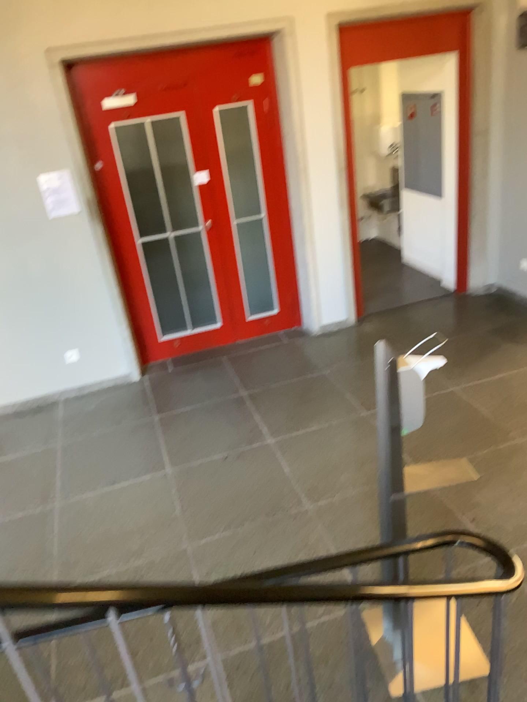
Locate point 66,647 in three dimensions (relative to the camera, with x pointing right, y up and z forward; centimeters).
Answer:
(-83, -129, 248)

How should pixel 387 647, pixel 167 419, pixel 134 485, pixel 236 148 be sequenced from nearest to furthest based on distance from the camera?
pixel 387 647 → pixel 134 485 → pixel 167 419 → pixel 236 148

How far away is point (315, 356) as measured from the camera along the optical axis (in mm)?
4809

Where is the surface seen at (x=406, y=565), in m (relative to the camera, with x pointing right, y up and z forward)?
(0.66, -1.01, 2.67)

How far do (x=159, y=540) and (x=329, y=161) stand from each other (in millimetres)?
3113

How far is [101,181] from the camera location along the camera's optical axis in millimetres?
4328

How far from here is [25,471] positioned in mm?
3834

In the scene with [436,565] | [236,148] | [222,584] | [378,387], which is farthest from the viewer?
[236,148]

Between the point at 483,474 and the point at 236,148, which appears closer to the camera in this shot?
the point at 483,474

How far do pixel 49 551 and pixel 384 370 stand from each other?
222cm

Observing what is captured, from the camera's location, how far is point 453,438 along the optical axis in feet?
11.5

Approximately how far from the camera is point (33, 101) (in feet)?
12.8

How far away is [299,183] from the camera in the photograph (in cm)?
468

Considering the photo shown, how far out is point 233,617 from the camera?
2.46 meters

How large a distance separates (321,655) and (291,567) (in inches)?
54.0

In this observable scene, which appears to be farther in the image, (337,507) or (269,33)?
(269,33)

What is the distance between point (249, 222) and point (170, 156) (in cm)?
85

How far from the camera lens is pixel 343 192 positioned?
15.7 feet

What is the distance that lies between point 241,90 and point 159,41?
734 millimetres

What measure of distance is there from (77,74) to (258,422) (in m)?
2.74

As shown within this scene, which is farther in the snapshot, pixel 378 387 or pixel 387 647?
pixel 387 647

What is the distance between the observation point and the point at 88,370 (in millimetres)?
4730

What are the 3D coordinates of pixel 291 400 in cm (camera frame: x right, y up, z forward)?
(21, -41, 421)
